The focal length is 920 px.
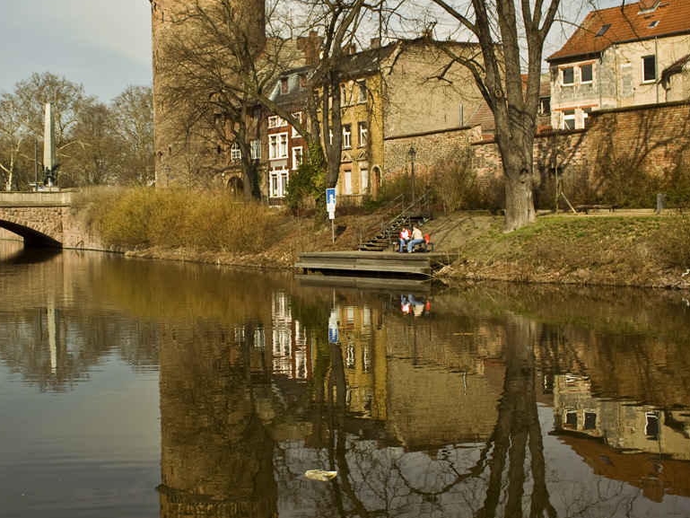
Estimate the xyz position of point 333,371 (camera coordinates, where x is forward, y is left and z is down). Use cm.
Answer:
(1207, 16, 145)

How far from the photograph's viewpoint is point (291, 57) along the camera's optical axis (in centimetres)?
4510

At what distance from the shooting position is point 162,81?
187 feet

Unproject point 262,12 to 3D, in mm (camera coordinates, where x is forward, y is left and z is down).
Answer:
(55837, 5028, -15055)

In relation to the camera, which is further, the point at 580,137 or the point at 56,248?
the point at 56,248

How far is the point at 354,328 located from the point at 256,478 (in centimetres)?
935

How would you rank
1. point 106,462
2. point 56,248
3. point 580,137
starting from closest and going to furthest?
point 106,462 < point 580,137 < point 56,248

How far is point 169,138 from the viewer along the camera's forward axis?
5967 cm

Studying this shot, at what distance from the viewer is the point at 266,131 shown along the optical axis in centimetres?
6214

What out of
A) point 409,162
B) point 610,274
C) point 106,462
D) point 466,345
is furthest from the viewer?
point 409,162

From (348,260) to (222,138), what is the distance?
25.0 m

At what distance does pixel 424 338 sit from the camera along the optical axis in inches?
584

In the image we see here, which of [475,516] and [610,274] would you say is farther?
[610,274]

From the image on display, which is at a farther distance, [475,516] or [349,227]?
[349,227]

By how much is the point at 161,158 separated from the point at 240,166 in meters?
5.42

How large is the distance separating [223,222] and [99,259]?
31.0 feet

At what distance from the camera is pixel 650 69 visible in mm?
49691

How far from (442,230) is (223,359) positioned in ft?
62.4

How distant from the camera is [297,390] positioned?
1076cm

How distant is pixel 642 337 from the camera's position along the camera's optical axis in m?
14.4

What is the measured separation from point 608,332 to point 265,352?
18.1ft

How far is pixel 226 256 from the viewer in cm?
3902

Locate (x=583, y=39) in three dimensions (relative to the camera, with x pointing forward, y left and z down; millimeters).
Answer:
(51736, -13168, -12116)
